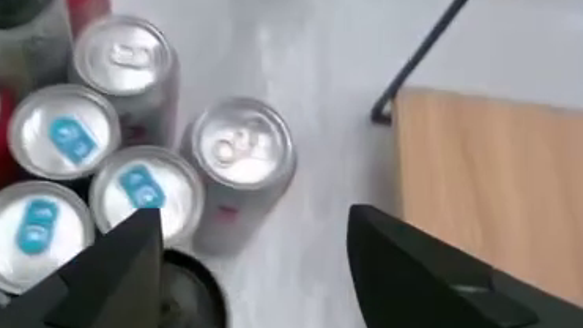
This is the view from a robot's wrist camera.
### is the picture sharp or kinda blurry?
it's fairly blurry and soft, though the scene is brightly lit.

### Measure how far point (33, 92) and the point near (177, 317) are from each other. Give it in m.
Roughly 0.15 meters

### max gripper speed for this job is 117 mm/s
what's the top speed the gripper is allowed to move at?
the gripper's top speed is 117 mm/s.

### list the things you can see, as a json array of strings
["silver-topped cans, some with blue tabs", "round black object", "light wooden board", "thin black rod", "black gripper fingers", "pale grey surface"]

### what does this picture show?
a gripper's two black fingers reach over a pale grey surface with a group of drink cans on the left and a light wooden board on the right.

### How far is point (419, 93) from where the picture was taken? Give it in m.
Roughly 0.43 meters

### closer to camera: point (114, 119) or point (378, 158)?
Point (114, 119)

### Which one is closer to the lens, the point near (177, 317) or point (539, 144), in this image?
The point near (177, 317)

